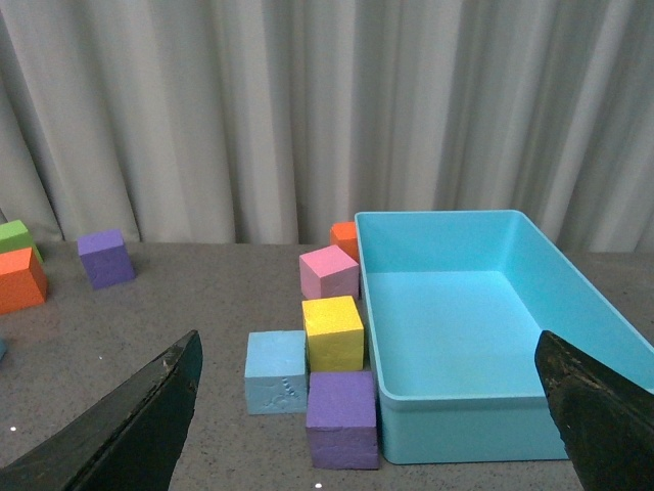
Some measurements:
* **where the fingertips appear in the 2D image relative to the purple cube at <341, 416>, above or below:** above
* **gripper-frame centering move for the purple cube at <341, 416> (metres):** 0.003 right, 0.221 down
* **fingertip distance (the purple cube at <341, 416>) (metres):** 0.266
